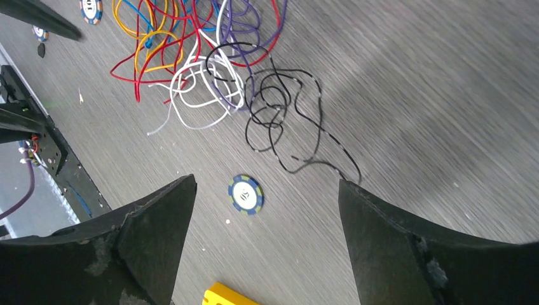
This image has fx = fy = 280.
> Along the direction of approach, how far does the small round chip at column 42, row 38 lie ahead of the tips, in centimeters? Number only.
29
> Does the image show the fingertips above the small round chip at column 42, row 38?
no
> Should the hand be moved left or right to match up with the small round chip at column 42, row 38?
left
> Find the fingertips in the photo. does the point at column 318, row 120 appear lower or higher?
higher
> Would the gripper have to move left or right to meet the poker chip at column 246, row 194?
left
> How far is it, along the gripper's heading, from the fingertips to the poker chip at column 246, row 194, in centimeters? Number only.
5
